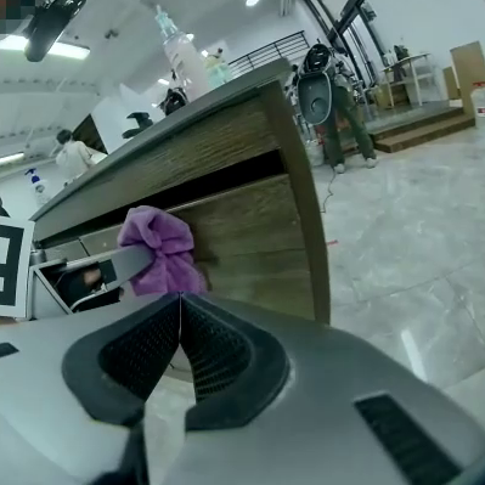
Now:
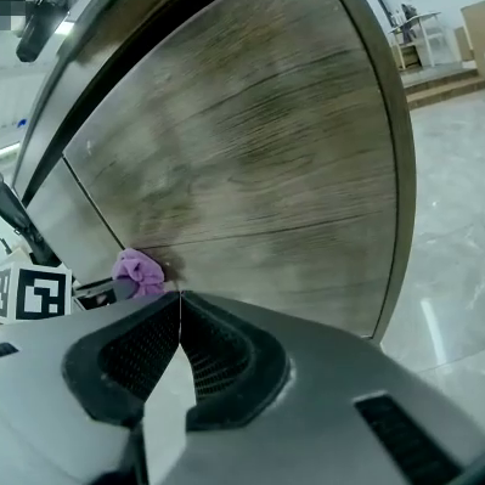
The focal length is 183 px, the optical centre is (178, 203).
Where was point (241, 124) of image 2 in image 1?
[215, 273]
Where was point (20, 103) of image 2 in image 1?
[20, 117]
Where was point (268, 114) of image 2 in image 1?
[232, 273]
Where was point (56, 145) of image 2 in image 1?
[74, 230]
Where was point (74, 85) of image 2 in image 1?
[95, 205]
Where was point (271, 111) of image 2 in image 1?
[235, 271]
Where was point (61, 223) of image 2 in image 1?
hidden
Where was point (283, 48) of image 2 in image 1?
[249, 242]
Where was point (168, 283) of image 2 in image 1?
hidden
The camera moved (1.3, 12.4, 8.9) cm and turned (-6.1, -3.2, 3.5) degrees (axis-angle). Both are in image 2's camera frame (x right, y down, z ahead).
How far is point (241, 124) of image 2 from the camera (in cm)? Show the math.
Match in image 1: (215, 273)
Lens distortion: too large to triangulate
Depth by eye ≈ 13.7 cm
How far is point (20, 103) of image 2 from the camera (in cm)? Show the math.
Match in image 1: (20, 117)
Lens distortion: too large to triangulate
Depth by eye ≈ 257.3 cm
